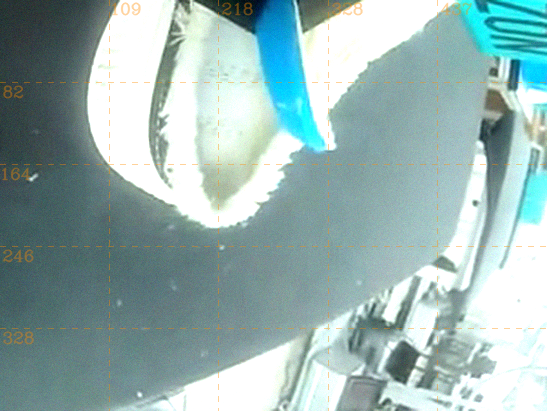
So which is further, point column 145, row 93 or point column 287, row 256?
point column 287, row 256
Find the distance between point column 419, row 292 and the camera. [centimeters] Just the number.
292.9
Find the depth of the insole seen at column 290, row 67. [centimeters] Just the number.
10.1
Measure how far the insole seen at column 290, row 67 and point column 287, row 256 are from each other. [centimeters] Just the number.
17.2
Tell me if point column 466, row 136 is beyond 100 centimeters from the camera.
No
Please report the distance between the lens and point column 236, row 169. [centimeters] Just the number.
14.0
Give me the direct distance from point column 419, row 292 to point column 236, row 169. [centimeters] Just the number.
312.6
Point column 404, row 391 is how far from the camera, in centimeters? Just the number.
183.1
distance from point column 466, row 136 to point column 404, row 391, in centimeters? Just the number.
178.2
